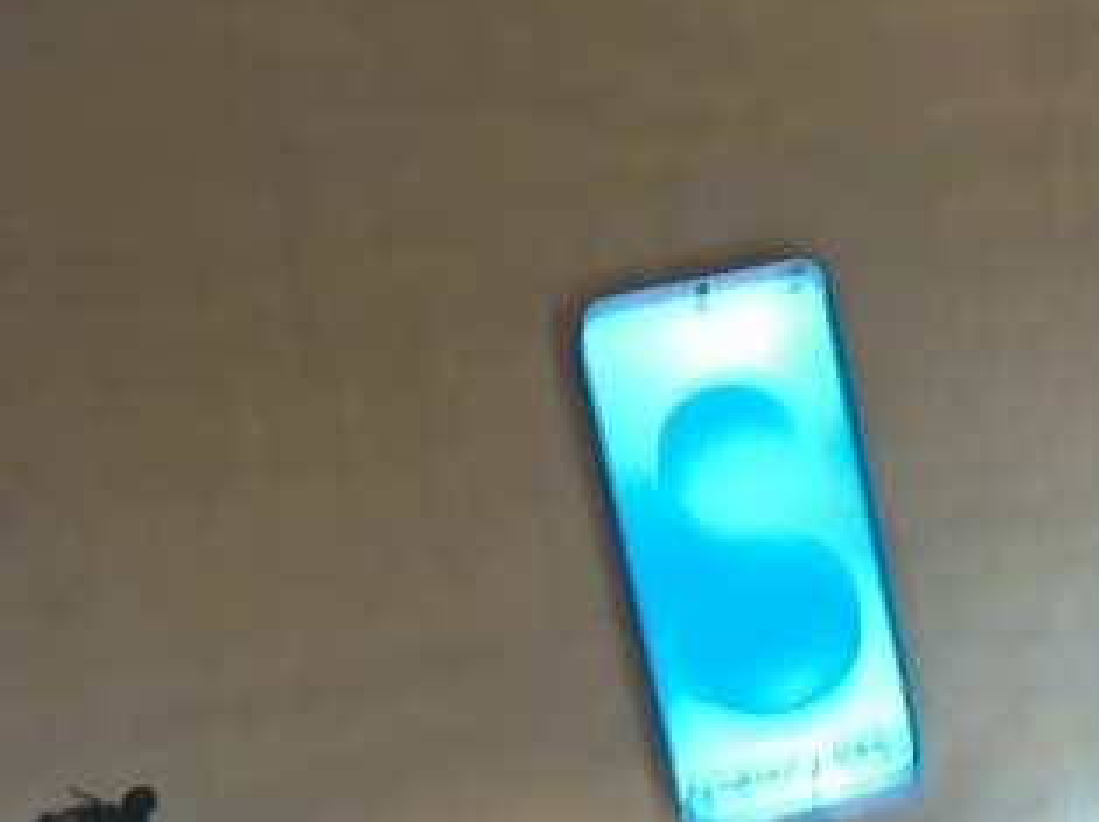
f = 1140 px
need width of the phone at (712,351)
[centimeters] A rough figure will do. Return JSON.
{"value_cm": 7}
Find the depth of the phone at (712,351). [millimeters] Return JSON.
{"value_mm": 320}
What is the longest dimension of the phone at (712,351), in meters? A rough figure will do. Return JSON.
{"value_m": 0.16}
